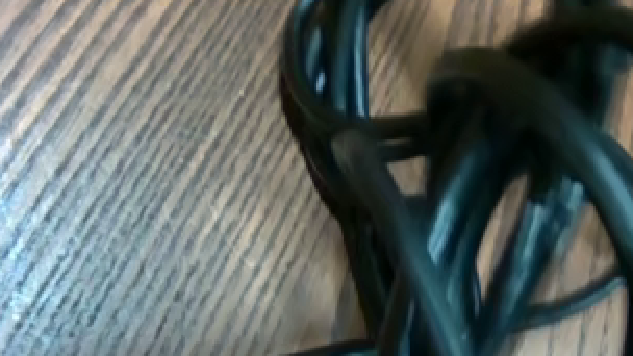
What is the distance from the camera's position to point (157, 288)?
0.14 m

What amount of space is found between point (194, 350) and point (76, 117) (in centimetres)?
5.1

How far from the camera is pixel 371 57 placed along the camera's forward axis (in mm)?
168

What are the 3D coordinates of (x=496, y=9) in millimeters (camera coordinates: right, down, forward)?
(49, -46, 184)

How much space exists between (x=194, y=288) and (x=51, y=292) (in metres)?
0.03

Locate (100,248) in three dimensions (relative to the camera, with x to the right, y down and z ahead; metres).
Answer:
(-0.041, 0.014, 0.137)

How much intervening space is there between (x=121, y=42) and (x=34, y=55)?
0.02m

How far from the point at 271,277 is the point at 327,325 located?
0.02 metres

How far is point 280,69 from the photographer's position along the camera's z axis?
159mm

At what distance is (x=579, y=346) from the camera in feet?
0.53

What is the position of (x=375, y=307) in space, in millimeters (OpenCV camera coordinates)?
(13, 28, 144)

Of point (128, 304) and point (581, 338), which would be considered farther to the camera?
point (581, 338)

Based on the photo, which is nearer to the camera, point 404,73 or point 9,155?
point 9,155

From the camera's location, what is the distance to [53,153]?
140mm

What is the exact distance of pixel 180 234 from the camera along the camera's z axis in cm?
14.3

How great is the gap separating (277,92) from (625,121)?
0.10 metres

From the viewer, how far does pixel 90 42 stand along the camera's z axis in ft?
0.49

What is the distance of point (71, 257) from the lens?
0.445 feet

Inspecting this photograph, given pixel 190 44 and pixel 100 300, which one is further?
pixel 190 44

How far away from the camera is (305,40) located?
6.32 inches
